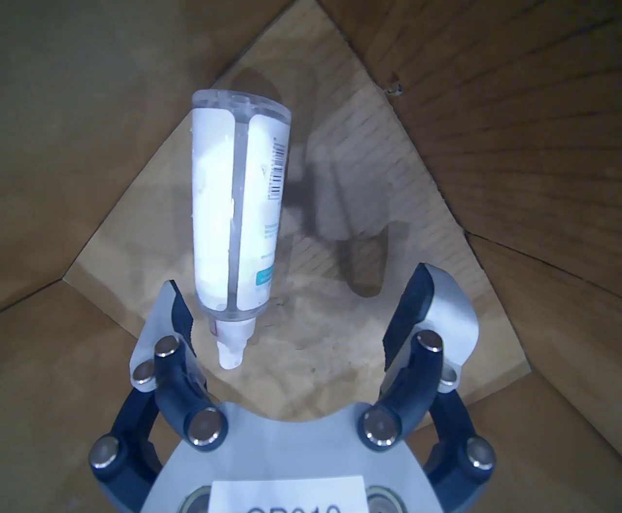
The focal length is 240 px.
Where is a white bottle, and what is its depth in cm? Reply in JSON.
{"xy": [240, 132], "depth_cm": 7.9}
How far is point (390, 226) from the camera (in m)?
0.135
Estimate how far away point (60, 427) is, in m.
0.107
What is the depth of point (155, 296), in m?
0.154
